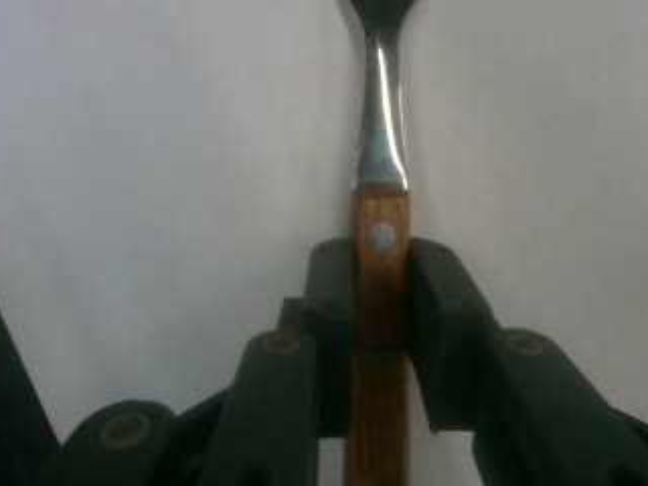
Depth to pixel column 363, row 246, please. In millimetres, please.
It's roughly 86 mm from the lens.
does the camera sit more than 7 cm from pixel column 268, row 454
No
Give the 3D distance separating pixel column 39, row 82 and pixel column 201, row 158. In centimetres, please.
~4.5 cm
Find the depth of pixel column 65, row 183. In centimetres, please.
Roughly 11.3 cm.
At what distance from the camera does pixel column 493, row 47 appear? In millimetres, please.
About 111 mm from the camera.
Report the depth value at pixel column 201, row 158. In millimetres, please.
About 112 mm from the camera.
